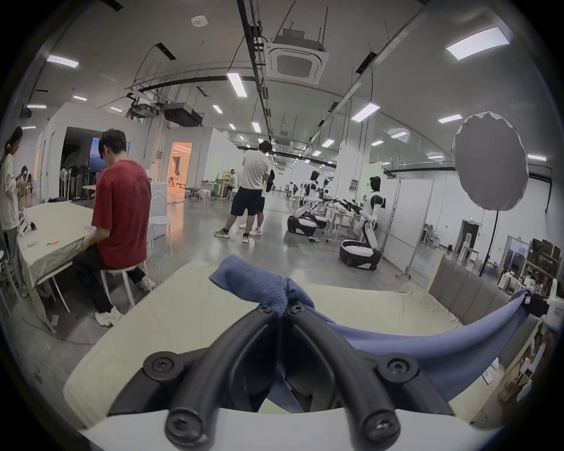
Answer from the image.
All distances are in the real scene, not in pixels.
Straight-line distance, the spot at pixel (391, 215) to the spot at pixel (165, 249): 13.9 feet.
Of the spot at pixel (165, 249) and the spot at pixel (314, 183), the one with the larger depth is the spot at pixel (314, 183).
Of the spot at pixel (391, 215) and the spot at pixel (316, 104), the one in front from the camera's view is the spot at pixel (391, 215).
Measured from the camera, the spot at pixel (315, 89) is 16.4 feet away.
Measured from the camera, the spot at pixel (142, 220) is 2.5 feet away.
